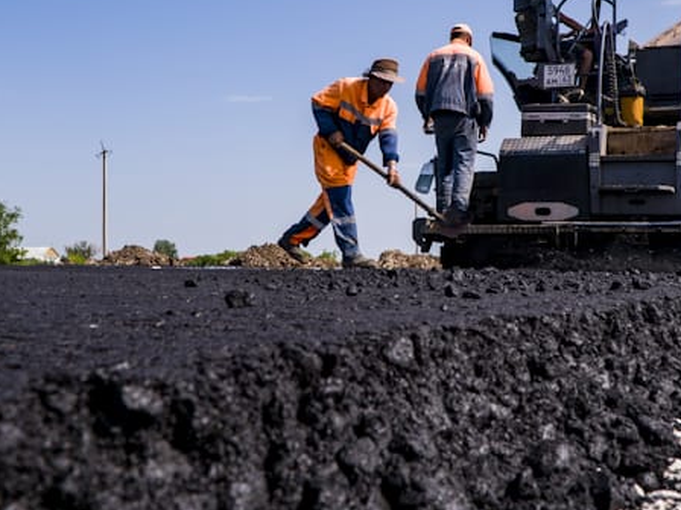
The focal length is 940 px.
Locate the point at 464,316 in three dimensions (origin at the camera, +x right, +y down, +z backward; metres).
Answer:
(0.32, 0.16, -2.43)

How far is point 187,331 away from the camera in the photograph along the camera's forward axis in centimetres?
215

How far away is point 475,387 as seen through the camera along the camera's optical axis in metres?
2.04

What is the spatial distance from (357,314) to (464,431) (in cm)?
73

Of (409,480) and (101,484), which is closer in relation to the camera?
(101,484)

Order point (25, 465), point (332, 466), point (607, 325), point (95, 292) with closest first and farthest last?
point (25, 465) → point (332, 466) → point (607, 325) → point (95, 292)

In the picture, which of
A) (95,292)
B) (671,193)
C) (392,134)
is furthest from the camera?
(392,134)

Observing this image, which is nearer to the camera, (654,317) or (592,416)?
(592,416)

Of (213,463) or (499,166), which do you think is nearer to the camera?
(213,463)

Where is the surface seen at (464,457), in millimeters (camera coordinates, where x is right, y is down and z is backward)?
(235, 380, -1800)

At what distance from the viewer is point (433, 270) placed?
5.55 meters

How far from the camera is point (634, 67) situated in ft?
26.6

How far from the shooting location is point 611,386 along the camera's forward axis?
246 cm

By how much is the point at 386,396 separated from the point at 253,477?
40 centimetres

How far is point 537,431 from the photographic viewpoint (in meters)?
2.05

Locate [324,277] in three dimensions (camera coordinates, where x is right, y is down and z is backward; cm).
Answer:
(-8, 11, -475)

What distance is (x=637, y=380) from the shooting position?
103 inches

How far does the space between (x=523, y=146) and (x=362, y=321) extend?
526cm

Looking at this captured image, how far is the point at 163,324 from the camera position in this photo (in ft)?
7.69

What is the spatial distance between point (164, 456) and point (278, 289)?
8.20ft

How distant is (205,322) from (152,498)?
1072 mm

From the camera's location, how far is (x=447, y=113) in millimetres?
7617

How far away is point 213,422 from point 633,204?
20.1ft
